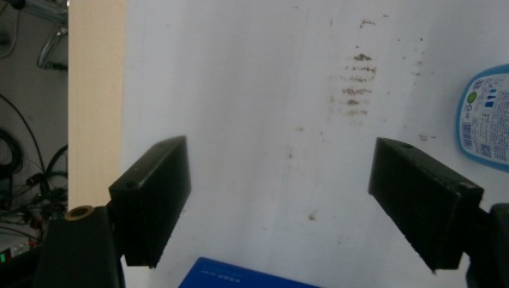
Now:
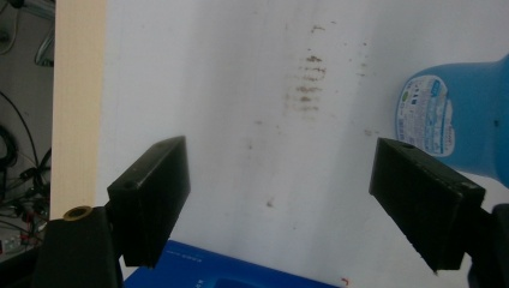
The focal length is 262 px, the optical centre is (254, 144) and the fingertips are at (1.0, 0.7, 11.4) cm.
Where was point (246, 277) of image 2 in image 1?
out of view
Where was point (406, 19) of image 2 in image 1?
[471, 10]
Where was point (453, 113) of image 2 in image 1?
out of view
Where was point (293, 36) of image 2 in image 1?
[339, 32]
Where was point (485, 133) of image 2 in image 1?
out of view
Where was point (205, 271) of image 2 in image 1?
out of view
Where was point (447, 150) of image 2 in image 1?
out of view
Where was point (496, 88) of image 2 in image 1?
out of view
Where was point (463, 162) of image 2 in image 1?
out of view
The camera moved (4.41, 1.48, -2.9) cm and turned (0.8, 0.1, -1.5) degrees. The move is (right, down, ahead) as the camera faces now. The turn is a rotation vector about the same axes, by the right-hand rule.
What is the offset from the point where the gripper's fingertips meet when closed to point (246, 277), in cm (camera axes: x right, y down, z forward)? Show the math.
Same point in image 1: out of view, so can't triangulate
Estimated depth: about 31.1 cm
Right of the camera: about -1.0 cm
Down from the camera: about 16.0 cm
From the fingertips = (right, down, depth) - fingertips = (-1.0, 16.0, 31.1) - (1.0, 0.7, 11.4) = (-2.0, 15.3, 19.7) cm
Between the fingers? no
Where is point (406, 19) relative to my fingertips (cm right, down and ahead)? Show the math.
Same point in image 1: (471, 10)
Lens distortion: small
With the camera's turn undone = (471, 10) rotated by (-0.8, -0.1, 1.5) degrees = (472, 20)
Shift in x = 472 - 406 = 66 px
Pixels from centre = 472 - 254 = 218 px
Depth = (focal length * move right - pixels from centre * move ahead) / shift = (262 * 4.41 - 218 * (-2.9)) / 66 = (1155.42 - (-632.2)) / 66 = 1787.62 / 66 = 27.1 cm
Right of the camera: about 15.9 cm
Down from the camera: about -13.1 cm
From the fingertips = (right, down, depth) - fingertips = (15.9, -13.1, 27.1) - (1.0, 0.7, 11.4) = (14.9, -13.8, 15.7) cm
Between the fingers? no
